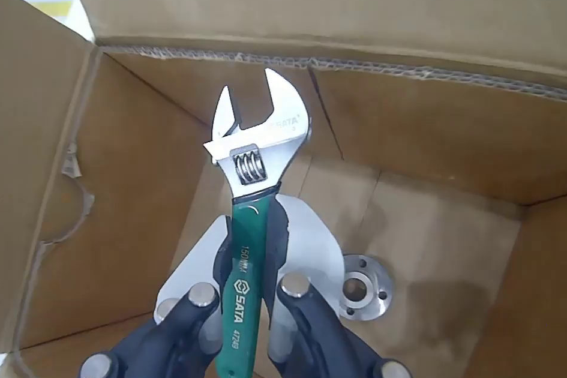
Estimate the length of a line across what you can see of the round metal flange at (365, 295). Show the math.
True size ≈ 5.4 cm
Edge pixels: (364, 320), (369, 256)
Apparent size = √((369 − 364)² + (320 − 256)²) = 64 px
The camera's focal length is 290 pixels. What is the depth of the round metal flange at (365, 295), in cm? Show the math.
Depth = focal length × true size ÷ apparent size = 290 × 5.4 ÷ 64 = 24.5 cm
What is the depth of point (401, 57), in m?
0.104
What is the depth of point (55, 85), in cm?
17.5
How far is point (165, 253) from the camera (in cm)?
31.8
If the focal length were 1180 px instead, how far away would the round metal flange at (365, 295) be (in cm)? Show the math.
Depth = focal length × true size ÷ apparent size = 1180 × 5.4 ÷ 64 = 99.6 cm
